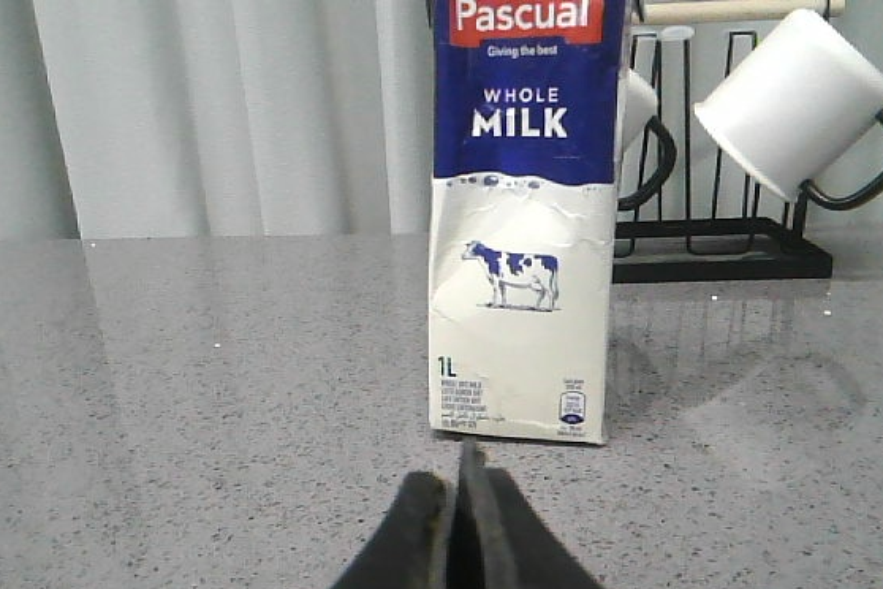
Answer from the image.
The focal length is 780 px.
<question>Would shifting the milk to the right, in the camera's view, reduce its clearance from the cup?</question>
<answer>Yes</answer>
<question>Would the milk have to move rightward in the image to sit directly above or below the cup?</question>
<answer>Yes</answer>
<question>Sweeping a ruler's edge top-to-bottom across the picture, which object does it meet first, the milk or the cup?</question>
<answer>The cup</answer>
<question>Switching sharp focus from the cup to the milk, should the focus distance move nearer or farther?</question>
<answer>Nearer</answer>
